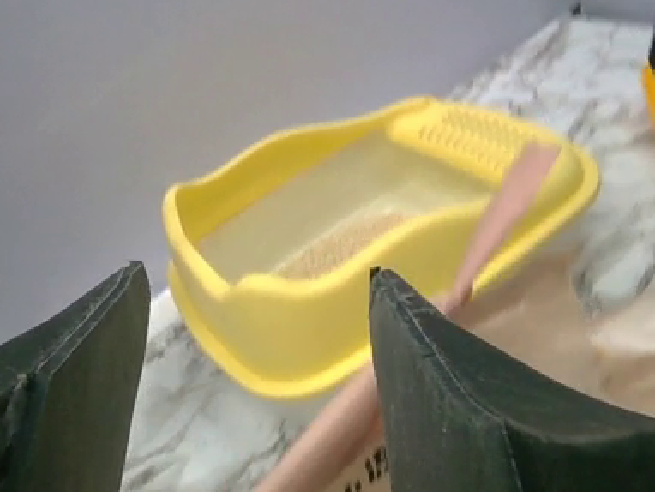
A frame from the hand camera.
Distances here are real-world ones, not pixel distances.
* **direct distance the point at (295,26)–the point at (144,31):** 18.0 centimetres
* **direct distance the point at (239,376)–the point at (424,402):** 42.6 centimetres
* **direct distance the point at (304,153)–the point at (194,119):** 13.6 centimetres
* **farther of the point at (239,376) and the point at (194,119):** the point at (194,119)
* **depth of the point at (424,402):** 9.6 centimetres
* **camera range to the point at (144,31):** 66.7 centimetres
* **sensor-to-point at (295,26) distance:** 75.8 centimetres
